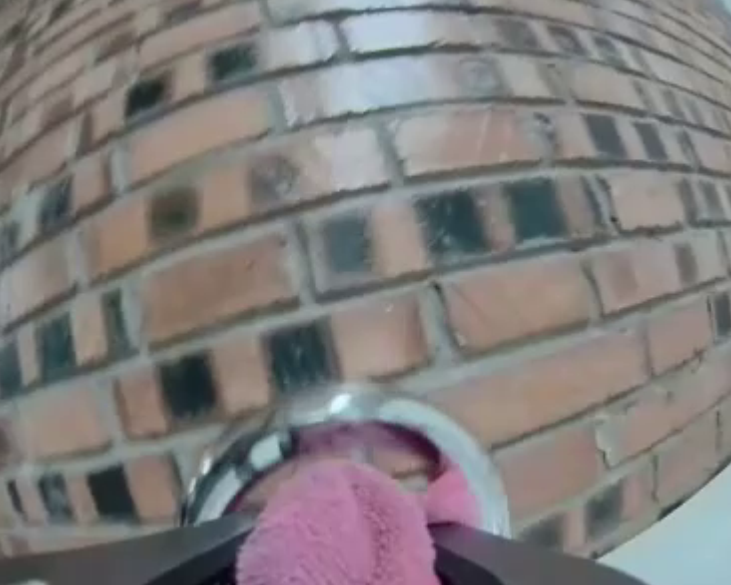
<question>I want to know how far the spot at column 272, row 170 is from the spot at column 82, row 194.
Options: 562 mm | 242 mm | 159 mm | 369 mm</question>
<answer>159 mm</answer>
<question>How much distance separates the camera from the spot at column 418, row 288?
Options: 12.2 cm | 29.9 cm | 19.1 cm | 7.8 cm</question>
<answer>19.1 cm</answer>
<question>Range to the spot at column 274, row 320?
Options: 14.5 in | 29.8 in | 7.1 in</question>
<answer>7.1 in</answer>
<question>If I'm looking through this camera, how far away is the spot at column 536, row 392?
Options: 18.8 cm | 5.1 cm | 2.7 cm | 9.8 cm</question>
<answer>18.8 cm</answer>
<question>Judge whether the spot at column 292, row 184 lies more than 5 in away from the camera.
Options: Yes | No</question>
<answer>Yes</answer>
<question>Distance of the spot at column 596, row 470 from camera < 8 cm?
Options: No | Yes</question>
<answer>No</answer>
